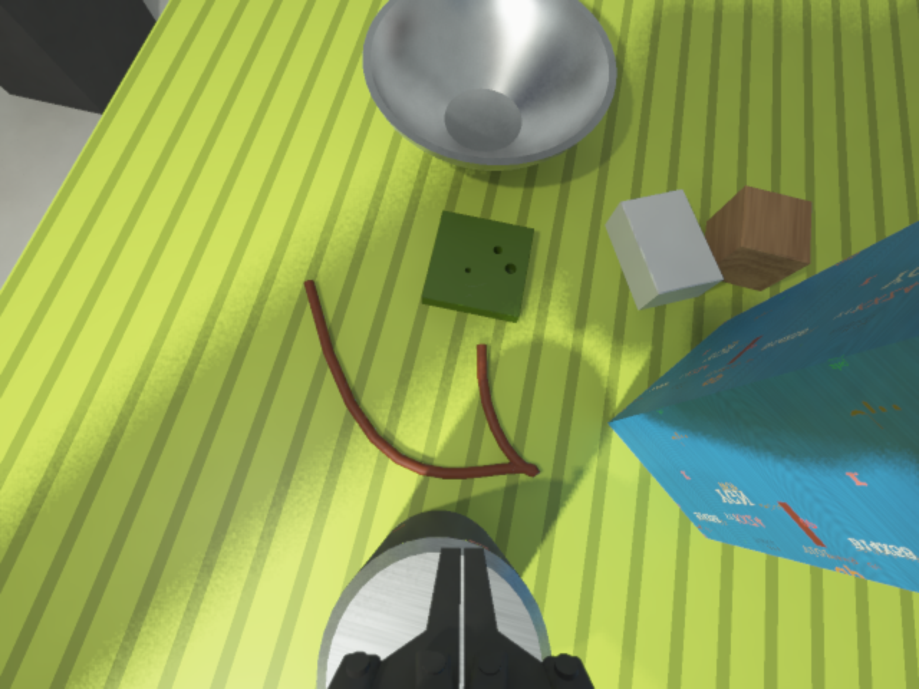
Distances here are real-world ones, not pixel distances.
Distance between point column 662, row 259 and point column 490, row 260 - 107 mm
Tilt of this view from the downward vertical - 17°
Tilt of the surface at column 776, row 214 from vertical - 90°
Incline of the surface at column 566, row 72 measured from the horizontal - 45°
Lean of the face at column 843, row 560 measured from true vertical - 0°
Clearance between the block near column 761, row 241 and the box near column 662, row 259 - 8 mm
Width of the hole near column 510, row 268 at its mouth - 8 mm
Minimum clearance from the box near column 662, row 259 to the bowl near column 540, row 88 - 47 mm
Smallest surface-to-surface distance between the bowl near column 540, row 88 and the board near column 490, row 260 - 29 mm
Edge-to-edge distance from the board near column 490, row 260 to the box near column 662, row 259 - 54 mm
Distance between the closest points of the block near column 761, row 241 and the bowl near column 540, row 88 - 99 mm
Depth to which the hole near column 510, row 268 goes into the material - 8 mm
